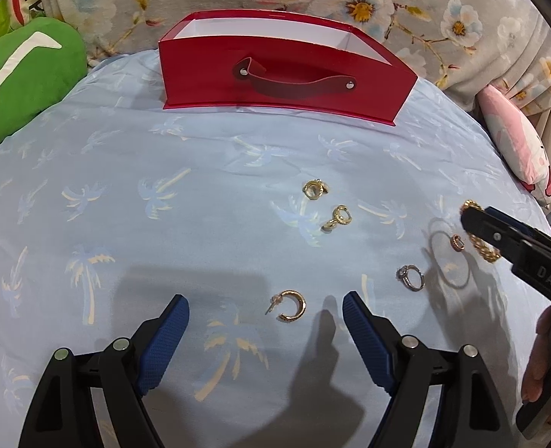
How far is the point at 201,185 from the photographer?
169 mm

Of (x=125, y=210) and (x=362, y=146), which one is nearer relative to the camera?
(x=125, y=210)

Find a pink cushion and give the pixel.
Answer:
(519, 151)

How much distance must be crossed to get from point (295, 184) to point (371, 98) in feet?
0.64

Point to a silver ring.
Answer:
[411, 277]

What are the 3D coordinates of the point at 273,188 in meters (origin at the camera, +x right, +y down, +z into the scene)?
(-0.002, -0.027, 0.178)

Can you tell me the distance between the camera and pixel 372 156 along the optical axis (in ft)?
0.76

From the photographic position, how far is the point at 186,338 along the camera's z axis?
0.11 metres

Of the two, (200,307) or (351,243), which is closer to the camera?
(200,307)

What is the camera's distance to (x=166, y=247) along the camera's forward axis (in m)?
0.14

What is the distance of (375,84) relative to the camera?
0.799 ft

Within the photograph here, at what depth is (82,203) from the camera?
14.3 cm

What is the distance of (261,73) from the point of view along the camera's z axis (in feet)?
0.71

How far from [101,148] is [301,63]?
0.768 ft

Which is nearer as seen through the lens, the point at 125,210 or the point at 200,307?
the point at 200,307

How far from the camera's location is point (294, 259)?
0.14 metres

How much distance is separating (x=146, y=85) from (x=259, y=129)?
0.22 metres

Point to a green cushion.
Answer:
[16, 79]

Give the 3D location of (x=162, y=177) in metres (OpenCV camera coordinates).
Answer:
(-0.089, -0.038, 0.169)

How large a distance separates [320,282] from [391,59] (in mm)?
359
